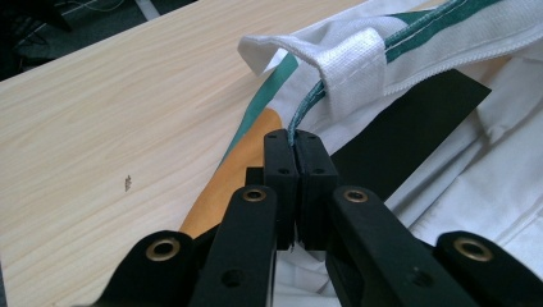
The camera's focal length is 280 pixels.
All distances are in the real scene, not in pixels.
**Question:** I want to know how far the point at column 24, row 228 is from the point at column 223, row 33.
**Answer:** 0.292 m

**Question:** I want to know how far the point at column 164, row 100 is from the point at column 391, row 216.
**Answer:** 0.287 m

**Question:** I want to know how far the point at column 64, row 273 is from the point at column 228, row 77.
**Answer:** 0.237 m

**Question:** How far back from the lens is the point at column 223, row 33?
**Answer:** 0.358 m

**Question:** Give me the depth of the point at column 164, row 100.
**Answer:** 0.304 m

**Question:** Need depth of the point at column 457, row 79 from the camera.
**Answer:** 0.226 m

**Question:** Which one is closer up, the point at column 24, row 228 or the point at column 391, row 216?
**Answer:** the point at column 391, row 216

